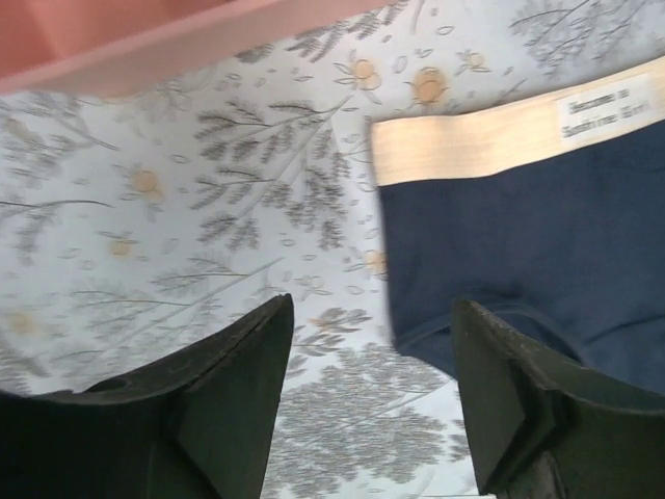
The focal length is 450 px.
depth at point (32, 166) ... 26.6 cm
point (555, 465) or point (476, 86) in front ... point (555, 465)
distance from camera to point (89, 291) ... 28.0 cm
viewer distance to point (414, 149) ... 24.8 cm
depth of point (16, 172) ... 26.7 cm
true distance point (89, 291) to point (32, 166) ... 7.6 cm
